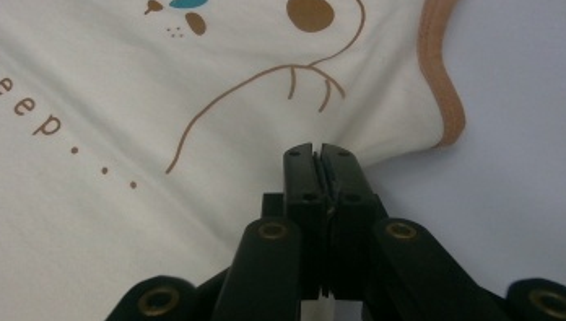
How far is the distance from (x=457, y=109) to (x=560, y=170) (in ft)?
0.14

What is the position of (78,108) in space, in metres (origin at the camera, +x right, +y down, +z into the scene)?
(-0.069, -0.018, 0.118)

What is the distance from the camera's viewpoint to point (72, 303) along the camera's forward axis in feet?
0.29

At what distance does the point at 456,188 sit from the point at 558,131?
0.05 meters

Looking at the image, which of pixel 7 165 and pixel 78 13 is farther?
pixel 78 13

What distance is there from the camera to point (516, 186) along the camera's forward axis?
0.13 meters

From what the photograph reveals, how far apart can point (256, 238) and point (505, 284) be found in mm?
83

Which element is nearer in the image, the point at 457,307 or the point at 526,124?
the point at 457,307

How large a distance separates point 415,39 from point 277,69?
61 millimetres

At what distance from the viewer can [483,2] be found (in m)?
0.16

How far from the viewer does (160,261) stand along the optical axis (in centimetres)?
9.3

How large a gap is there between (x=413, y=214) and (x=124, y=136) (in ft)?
0.30

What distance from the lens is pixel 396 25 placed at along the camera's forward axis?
15.2cm

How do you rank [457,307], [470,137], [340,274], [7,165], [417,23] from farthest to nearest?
[417,23] → [470,137] → [7,165] → [340,274] → [457,307]

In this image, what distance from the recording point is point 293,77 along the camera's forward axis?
13.7cm

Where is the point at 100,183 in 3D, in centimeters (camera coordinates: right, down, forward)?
(-5.4, 0.7, 10.5)

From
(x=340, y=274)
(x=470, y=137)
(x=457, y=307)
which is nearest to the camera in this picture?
(x=457, y=307)

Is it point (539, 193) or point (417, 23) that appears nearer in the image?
point (539, 193)

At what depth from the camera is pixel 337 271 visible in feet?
0.26

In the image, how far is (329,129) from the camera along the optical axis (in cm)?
11.9

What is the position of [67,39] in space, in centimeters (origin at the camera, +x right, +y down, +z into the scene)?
(-9.0, -5.0, 14.6)

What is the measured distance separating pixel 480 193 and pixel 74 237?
130 mm

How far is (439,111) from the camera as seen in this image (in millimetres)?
120
